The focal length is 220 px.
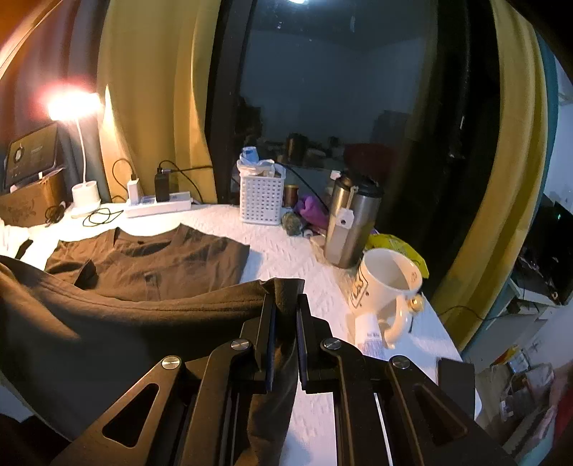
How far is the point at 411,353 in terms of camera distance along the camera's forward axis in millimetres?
251

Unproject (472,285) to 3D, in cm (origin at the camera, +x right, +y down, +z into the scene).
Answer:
(64.2, 13.6, 54.4)

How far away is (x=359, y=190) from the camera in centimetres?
31.1

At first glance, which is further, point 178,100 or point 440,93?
point 440,93

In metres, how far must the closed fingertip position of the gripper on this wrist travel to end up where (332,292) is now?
0.23

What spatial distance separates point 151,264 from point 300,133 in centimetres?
52.2

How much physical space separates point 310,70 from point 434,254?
30.60 inches

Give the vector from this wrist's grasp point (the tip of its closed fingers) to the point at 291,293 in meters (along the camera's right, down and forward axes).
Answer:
(0.002, -0.012, -0.016)

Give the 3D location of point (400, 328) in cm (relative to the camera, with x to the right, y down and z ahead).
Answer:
(13.8, 10.0, 22.6)

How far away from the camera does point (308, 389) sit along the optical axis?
63 millimetres

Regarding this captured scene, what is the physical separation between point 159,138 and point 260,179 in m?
0.30

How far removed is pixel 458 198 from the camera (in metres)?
0.61

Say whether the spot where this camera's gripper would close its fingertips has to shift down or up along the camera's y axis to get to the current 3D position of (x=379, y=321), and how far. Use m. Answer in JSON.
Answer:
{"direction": "down", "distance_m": 0.068}

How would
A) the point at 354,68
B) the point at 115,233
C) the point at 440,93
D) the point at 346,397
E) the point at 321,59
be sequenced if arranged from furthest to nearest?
1. the point at 440,93
2. the point at 354,68
3. the point at 321,59
4. the point at 115,233
5. the point at 346,397

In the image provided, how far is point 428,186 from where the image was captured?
2.501 feet

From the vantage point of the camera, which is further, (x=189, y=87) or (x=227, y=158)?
(x=227, y=158)

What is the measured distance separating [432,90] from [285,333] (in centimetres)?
106.5

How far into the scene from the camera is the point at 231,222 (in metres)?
0.50

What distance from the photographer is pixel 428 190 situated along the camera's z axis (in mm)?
768

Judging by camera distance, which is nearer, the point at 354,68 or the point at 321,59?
the point at 321,59

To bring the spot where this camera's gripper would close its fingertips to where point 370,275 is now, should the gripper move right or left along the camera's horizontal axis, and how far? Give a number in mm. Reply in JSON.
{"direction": "right", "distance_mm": 110}

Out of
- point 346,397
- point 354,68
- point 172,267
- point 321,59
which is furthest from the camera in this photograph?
point 354,68

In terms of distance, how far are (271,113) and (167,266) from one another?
465mm

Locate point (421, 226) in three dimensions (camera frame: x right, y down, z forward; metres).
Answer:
(0.589, -0.084, 0.819)

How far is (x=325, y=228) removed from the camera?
0.48 m

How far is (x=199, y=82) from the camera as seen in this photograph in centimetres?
33.5

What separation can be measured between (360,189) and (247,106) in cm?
38.8
